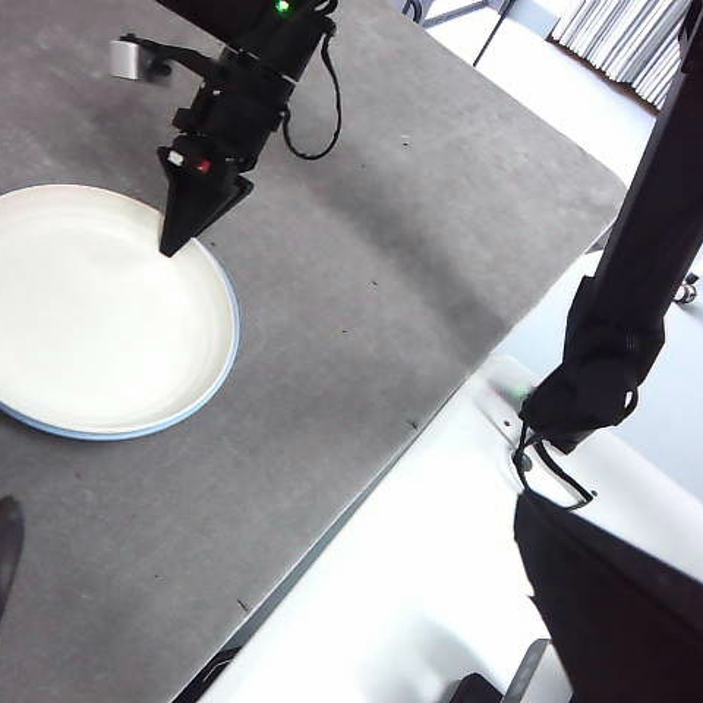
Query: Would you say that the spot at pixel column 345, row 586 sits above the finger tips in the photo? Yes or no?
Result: No
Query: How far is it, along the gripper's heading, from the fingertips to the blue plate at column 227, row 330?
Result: 41.4cm
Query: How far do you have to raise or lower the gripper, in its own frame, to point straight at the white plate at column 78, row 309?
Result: 8.0cm down
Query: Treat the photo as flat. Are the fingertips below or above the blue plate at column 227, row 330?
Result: Below
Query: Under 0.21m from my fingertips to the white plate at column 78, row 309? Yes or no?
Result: No
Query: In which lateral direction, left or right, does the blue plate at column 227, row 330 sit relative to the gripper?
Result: Left
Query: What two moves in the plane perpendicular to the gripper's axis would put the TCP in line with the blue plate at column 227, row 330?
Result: 3.8cm left and 10.4cm down
